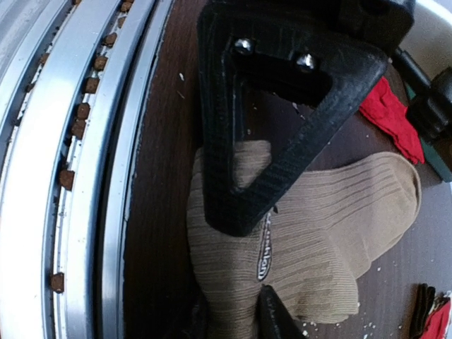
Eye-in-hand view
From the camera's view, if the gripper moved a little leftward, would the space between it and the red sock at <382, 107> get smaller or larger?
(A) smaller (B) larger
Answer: B
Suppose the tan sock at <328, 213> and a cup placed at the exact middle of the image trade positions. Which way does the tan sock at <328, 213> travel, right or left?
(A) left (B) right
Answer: A
